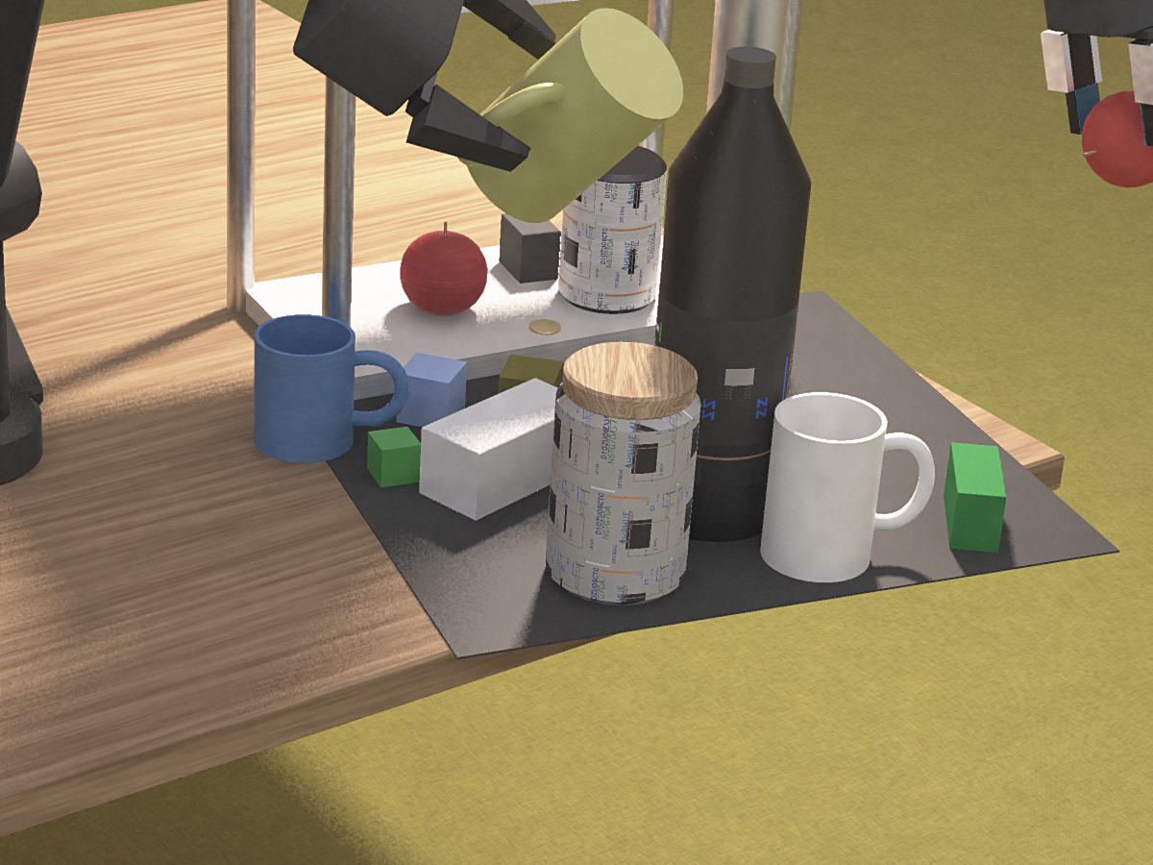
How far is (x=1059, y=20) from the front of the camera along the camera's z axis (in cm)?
181.0

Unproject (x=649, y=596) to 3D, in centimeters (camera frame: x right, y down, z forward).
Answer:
(4.4, 10.0, 160.0)

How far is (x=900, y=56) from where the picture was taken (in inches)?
184.63

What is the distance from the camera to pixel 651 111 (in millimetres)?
1386

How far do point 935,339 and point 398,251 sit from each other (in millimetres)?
1662

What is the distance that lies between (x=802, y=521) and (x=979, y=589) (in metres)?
1.418

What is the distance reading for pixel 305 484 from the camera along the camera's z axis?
1721 mm

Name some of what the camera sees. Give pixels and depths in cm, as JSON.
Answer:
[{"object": "bottle", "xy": [735, 287], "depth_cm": 160.2}]

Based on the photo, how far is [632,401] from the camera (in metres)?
1.539

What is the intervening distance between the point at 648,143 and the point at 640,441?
1.862ft

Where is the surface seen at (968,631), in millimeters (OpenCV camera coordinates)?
(434, 221, 2919)

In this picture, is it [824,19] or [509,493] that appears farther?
[824,19]

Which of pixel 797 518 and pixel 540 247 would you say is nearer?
pixel 797 518

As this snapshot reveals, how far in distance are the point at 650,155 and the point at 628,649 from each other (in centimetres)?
100.9

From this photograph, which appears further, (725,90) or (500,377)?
(500,377)

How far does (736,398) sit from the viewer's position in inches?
64.43

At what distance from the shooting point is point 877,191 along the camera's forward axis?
13.430 ft

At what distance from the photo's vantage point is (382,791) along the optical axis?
2.579 metres
